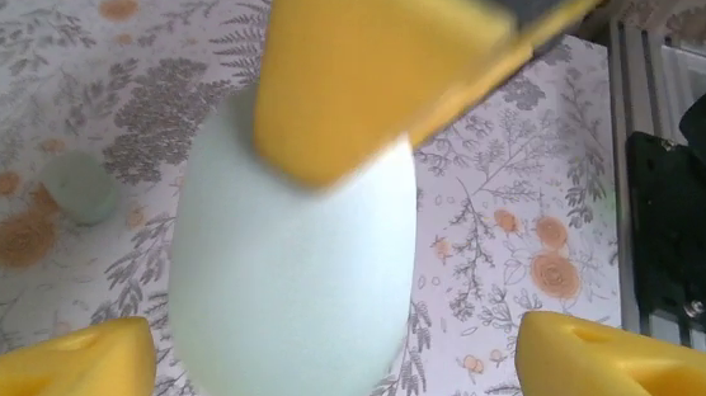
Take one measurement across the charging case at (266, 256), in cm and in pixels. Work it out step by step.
Physical size ~ 4.0 cm
Opposite edges: (173, 242), (411, 280)
Apparent size = sqrt((411 - 173)**2 + (280 - 242)**2) = 241 px
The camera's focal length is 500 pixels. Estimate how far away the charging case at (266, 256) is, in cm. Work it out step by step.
Depth = focal length * physical size / apparent size = 500 * 4.0 / 241 = 8.3 cm
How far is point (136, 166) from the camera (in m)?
0.404
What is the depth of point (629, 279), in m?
0.394
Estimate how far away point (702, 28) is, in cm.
60.6
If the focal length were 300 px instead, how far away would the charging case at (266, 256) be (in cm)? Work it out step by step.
Depth = focal length * physical size / apparent size = 300 * 4.0 / 241 = 5.0 cm
